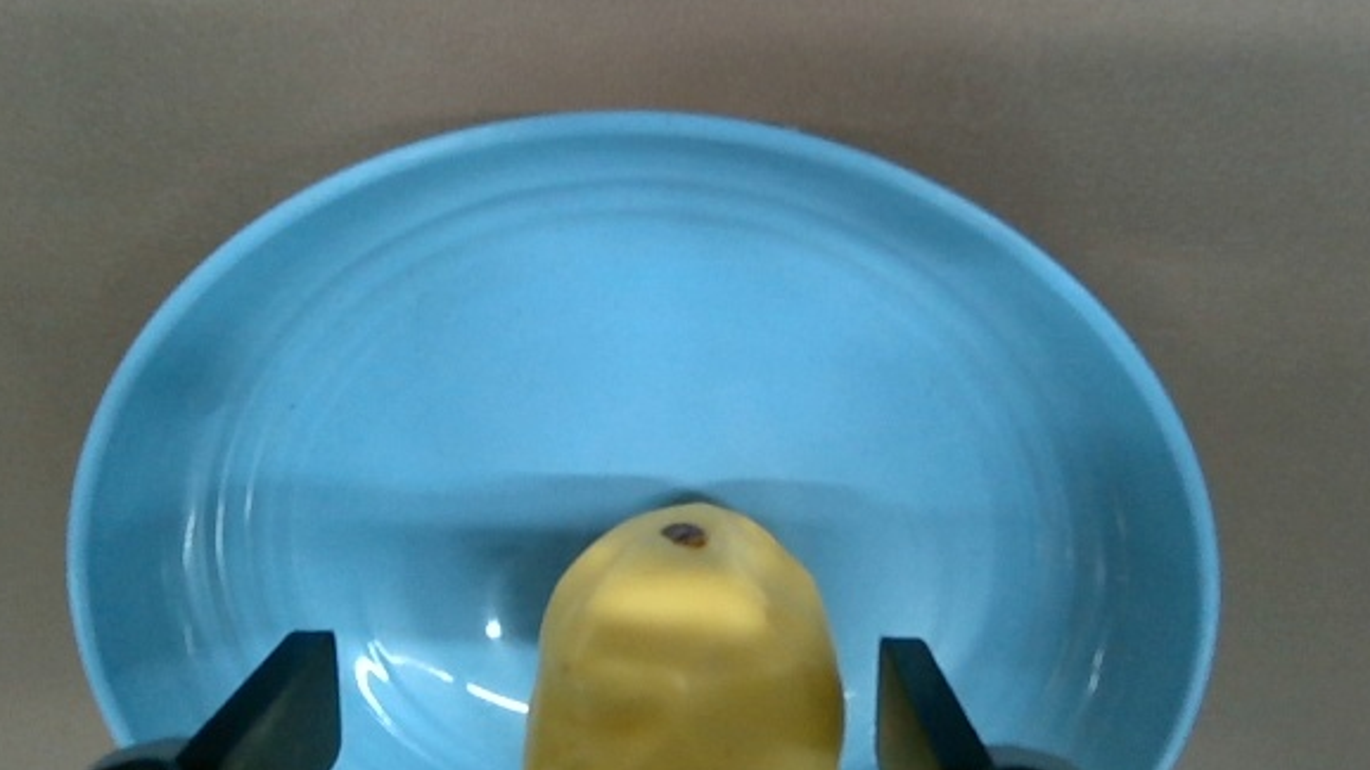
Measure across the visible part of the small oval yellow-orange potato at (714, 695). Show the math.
Physical size ~ 4.8 cm
Edge pixels: (534, 695), (842, 695)
Size in pixels = 842 - 534 = 308 px
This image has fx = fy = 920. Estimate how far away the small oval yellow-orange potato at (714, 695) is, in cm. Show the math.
Depth = focal length * physical size / size in pixels = 920 * 4.8 / 308 = 14.3 cm
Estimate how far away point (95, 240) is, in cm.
15.7
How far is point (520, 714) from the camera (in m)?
0.185
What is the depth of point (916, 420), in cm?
16.0
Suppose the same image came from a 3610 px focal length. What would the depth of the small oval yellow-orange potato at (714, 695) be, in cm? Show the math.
Depth = focal length * physical size / size in pixels = 3610 * 4.8 / 308 = 56.3 cm
